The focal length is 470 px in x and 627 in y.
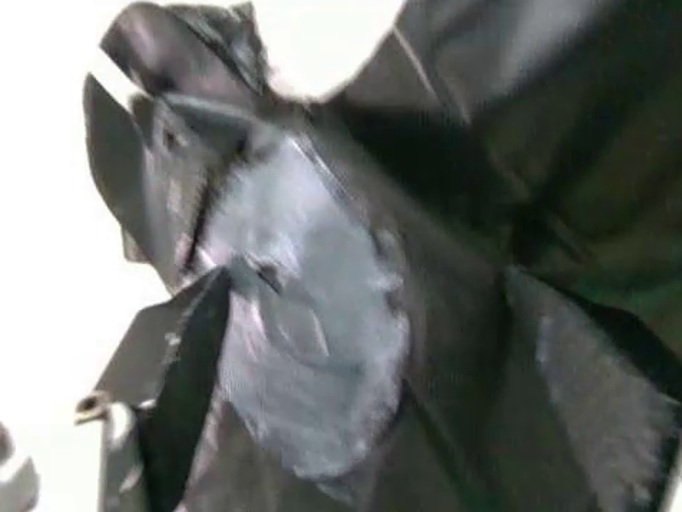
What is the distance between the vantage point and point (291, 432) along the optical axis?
10.2 cm

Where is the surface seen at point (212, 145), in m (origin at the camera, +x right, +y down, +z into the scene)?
(-0.028, -0.018, 0.100)

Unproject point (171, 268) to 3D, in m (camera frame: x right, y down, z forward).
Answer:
(-0.040, 0.002, 0.109)

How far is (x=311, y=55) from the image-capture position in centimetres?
14.9

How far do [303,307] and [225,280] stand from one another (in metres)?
0.017

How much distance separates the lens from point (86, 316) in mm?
208

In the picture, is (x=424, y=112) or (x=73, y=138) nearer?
(x=424, y=112)

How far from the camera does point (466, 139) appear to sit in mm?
101

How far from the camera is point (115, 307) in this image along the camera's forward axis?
0.200 m

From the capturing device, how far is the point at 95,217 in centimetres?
19.7

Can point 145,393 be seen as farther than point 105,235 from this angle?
No

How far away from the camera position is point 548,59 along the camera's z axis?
9.4 centimetres

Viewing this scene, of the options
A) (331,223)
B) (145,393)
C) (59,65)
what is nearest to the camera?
(145,393)

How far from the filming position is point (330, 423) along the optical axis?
0.101 m

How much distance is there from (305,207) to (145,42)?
0.171 feet

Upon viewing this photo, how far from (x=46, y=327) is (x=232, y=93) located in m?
0.176

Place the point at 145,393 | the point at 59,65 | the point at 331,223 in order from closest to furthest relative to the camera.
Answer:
the point at 145,393 → the point at 331,223 → the point at 59,65

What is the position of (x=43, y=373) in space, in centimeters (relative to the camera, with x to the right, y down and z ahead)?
(-15.0, 4.4, 22.5)

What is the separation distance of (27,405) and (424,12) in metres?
0.243

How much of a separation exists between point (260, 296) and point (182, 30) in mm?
48

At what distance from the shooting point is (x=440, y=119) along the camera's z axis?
101 mm

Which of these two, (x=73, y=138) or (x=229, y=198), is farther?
(x=73, y=138)
